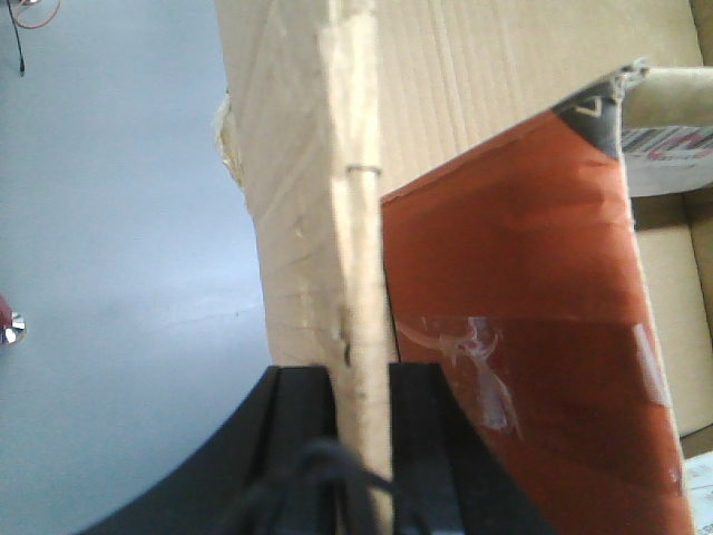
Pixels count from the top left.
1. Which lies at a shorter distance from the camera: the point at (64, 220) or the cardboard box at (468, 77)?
the cardboard box at (468, 77)
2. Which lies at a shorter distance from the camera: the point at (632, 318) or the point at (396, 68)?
the point at (632, 318)
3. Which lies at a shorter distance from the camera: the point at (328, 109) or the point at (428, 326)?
the point at (328, 109)
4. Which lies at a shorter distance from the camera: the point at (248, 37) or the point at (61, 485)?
the point at (248, 37)
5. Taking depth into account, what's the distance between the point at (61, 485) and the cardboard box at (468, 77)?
109.0 cm
